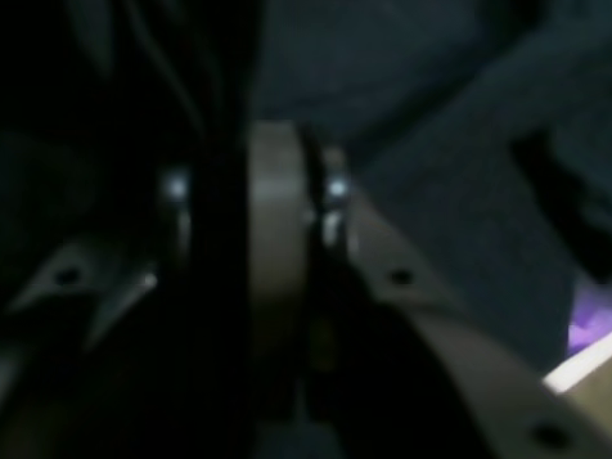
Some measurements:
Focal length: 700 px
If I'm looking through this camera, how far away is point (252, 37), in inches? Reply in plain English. The z-distance from the camera to point (252, 37) is 4.4 in.
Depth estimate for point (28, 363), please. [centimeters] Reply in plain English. From the viewpoint of this photo, point (28, 363) is 7.0 cm away.
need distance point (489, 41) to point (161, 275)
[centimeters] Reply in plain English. The estimated distance from point (161, 275) to point (489, 41) is 15.5 cm.
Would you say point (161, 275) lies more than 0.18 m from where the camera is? no
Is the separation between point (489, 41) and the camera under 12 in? yes
